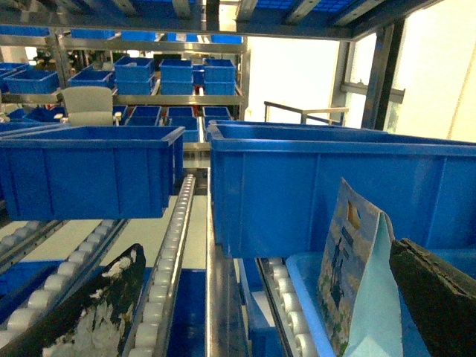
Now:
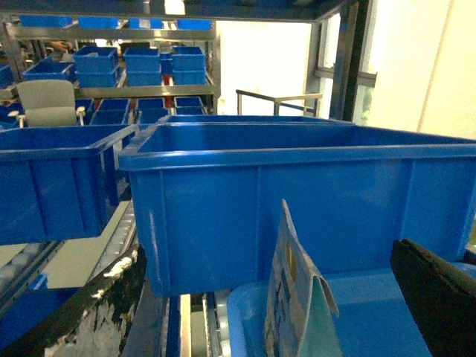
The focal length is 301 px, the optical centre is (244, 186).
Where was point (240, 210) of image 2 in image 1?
[301, 190]
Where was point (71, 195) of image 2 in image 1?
[143, 180]
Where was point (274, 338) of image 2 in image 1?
[331, 284]
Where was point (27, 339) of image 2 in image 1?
on the gripper
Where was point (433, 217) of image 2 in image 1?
[460, 208]
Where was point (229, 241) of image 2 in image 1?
[290, 215]
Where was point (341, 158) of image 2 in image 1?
[385, 151]
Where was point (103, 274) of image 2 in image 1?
on the gripper
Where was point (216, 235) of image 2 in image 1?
[280, 209]
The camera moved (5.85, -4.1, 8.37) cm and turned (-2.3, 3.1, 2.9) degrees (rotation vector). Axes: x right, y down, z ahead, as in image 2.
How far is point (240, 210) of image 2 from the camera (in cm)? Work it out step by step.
In image 1: (301, 190)
Lens distortion: small
Without the rotation = (301, 190) rotated by (2.3, -3.1, -2.9) degrees = (284, 175)
Parallax in x = 284 - 240 = 44 px
Pixels from centre = 284 - 244 = 40 px
Depth = (focal length * move right - pixels from centre * move ahead) / parallax = (301 * 5.85 - 40 * 8.37) / 44 = (1760.85 - 334.8) / 44 = 1426.05 / 44 = 32.4 cm
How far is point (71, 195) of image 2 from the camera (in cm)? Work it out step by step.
In image 1: (143, 180)
Lens distortion: small
Without the rotation = (143, 180) rotated by (2.3, -3.1, -2.9) degrees = (124, 173)
Parallax in x = 124 - 71 = 53 px
Pixels from centre = 124 - 244 = -120 px
Depth = (focal length * move right - pixels from centre * move ahead) / parallax = (301 * 5.85 - (-120) * 8.37) / 53 = (1760.85 - (-1004.4)) / 53 = 2765.25 / 53 = 52.2 cm
